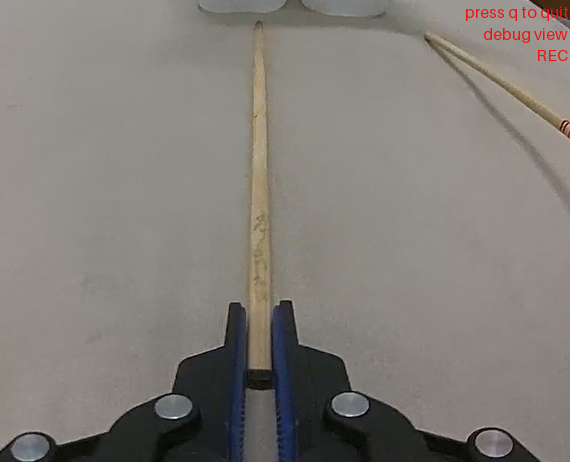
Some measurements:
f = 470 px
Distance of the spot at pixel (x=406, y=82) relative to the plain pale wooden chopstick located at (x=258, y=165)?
Roughly 0.113 m in a straight line.

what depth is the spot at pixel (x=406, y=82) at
I'd say 0.240 m.

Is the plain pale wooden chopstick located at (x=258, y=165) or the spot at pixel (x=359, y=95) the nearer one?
The plain pale wooden chopstick located at (x=258, y=165) is in front.

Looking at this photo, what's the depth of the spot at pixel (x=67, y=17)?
Close to 0.291 m.

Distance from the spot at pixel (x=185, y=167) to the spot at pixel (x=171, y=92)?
It's about 0.060 m.

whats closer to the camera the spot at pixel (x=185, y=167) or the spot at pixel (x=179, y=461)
The spot at pixel (x=179, y=461).

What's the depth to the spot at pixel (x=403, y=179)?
About 0.183 m from the camera.

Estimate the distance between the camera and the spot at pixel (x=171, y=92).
The camera is 0.218 m from the spot at pixel (x=171, y=92).

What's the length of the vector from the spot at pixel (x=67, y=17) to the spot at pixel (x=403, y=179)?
Best guess: 0.273 m.

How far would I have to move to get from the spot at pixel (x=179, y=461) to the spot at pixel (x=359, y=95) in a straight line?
Close to 0.198 m.

